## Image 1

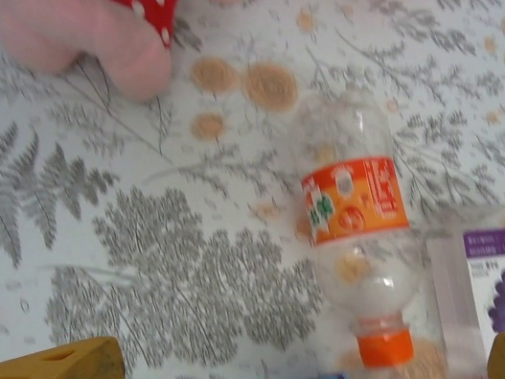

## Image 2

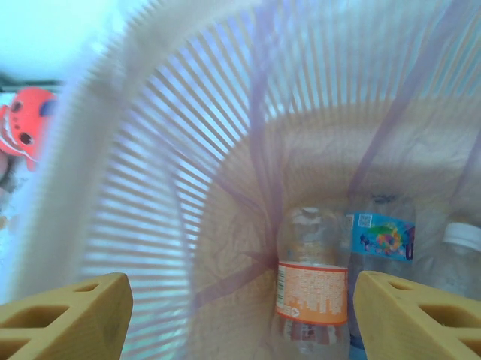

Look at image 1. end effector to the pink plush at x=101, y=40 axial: 14.3 centimeters.
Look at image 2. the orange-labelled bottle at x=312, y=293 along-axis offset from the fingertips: 9.3 centimeters.
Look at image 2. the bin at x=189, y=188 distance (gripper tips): 7.7 centimeters.
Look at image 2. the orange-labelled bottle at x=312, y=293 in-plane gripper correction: Right 5.3 centimeters / down 10.4 centimeters.
